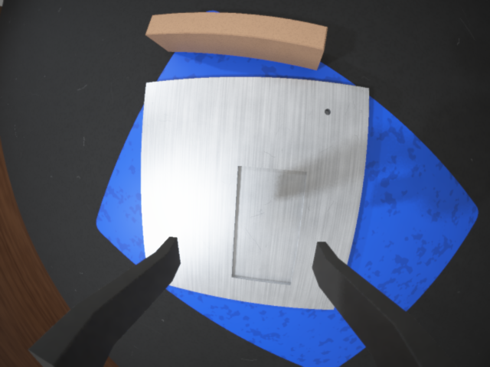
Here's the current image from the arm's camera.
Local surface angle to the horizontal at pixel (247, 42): 90°
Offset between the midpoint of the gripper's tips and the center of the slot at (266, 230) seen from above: 0.010 m
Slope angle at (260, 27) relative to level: 0°
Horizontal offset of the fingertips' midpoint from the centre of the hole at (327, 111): 0.098 m
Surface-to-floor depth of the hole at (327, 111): 0.008 m
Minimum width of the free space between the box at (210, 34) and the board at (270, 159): 0.012 m
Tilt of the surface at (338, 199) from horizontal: 0°
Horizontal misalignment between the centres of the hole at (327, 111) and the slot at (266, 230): 0.103 m
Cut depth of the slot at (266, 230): 0.004 m
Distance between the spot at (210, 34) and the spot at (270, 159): 0.102 m
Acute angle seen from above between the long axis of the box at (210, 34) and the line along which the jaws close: 11°
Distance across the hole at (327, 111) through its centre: 0.005 m
